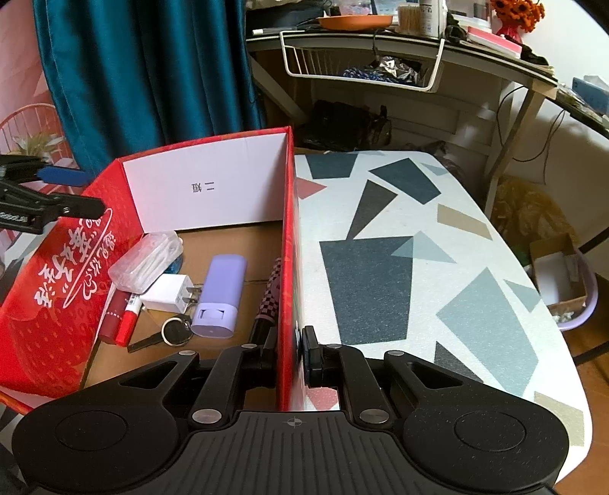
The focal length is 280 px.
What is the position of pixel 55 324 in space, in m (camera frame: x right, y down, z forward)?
(-0.214, 0.051, 0.184)

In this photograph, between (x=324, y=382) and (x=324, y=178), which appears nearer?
(x=324, y=382)

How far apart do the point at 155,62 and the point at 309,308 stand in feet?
1.822

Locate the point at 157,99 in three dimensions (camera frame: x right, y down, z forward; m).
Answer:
(-0.287, -0.350, 0.468)

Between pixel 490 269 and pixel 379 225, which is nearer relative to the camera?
pixel 490 269

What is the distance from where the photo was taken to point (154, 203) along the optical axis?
0.334 metres

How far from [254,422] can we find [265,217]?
31.0 cm

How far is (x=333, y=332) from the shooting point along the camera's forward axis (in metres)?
0.255

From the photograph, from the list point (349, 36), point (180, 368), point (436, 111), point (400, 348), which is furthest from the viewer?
point (436, 111)

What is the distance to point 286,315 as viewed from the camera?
108 mm

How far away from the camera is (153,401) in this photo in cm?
5.8

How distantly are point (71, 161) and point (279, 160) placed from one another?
1031mm

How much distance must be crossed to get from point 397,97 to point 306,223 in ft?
2.887

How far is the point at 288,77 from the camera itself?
2.713 ft

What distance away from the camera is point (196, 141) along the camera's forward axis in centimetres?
29.1

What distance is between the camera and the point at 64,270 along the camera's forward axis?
20.5 centimetres

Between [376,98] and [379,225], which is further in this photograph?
[376,98]

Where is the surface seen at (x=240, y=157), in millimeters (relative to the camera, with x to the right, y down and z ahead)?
(-62, -124, 304)

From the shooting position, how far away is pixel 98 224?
0.260m

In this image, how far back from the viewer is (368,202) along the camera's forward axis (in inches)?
15.65

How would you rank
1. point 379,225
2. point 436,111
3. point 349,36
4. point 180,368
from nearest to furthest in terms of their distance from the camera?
point 180,368, point 379,225, point 349,36, point 436,111

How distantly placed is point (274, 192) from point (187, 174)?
109 mm

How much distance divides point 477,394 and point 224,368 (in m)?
0.071
